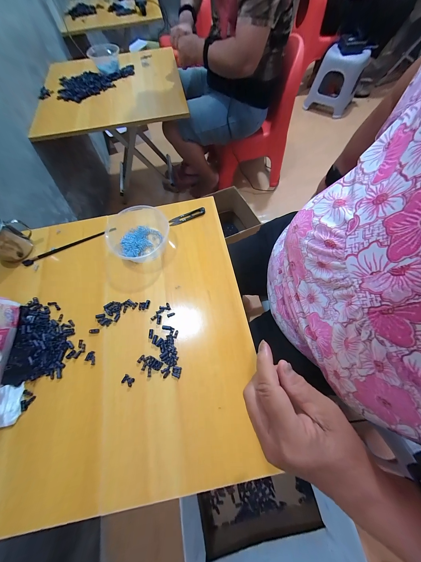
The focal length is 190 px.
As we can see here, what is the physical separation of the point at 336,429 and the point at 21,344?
0.54 meters

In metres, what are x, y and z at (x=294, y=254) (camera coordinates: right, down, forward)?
(0.114, -0.037, 0.254)

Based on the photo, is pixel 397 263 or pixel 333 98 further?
pixel 333 98

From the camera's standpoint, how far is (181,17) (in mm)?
701

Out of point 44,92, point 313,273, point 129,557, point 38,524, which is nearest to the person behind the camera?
point 313,273

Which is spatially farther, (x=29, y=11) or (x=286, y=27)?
(x=29, y=11)

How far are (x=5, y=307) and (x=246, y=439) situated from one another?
0.52 metres

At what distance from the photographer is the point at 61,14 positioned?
0.99 metres

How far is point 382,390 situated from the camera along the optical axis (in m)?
0.18

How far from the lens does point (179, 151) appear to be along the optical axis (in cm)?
92.0

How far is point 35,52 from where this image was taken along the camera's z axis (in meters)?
0.78

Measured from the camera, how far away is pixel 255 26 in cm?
57.8

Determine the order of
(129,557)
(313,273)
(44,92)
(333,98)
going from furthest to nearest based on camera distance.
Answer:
(333,98), (44,92), (129,557), (313,273)

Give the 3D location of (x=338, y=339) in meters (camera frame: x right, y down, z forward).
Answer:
(0.147, 0.067, 0.215)

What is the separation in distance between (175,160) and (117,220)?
1145 millimetres

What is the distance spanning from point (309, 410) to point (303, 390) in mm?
16

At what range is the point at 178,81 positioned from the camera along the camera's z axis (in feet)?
2.57

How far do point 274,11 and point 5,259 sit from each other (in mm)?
1046

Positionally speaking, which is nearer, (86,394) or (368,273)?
(368,273)

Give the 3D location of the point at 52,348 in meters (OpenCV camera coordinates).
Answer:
(-0.317, 0.136, 0.369)

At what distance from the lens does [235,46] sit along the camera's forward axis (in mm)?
614

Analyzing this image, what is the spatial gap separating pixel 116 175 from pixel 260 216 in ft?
3.55

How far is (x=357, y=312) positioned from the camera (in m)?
0.18
